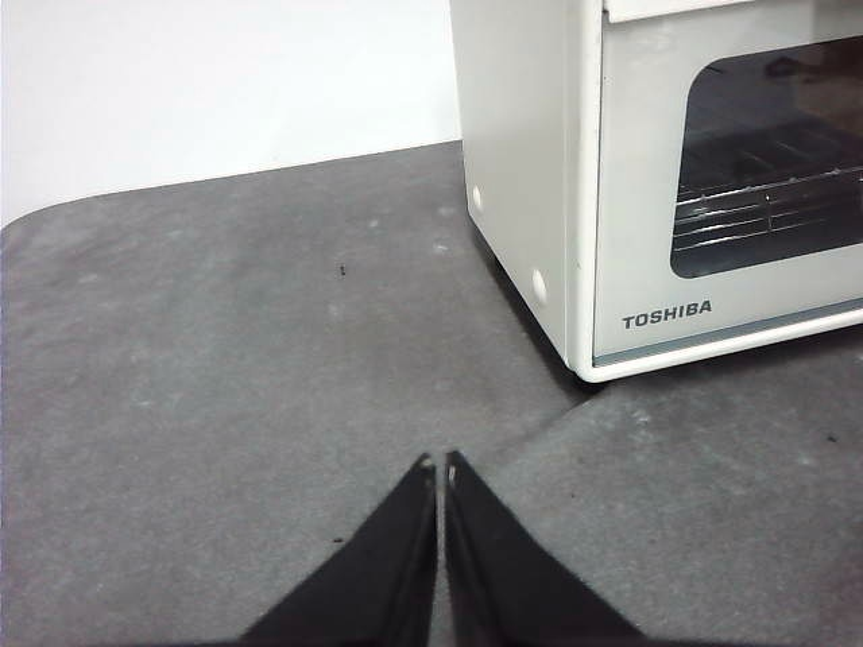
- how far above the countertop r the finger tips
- 11.5 centimetres
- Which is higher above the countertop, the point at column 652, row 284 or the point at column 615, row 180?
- the point at column 615, row 180
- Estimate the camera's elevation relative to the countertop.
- 20.9 centimetres
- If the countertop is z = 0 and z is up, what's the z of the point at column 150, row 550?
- 0.0 centimetres
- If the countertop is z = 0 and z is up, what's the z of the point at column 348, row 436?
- 0.0 centimetres
